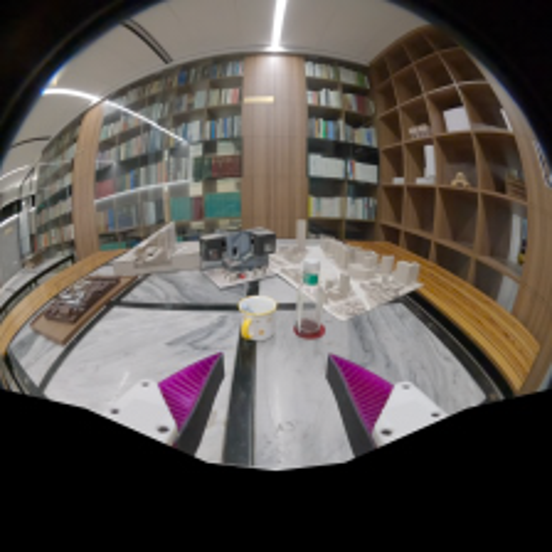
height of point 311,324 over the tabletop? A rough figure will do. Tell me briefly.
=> It's 4 centimetres up.
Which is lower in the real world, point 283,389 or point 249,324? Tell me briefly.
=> Point 283,389 is lower.
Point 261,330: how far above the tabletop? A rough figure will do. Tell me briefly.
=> It's 4 centimetres up.
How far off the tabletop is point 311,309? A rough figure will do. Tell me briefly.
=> It's 9 centimetres up.
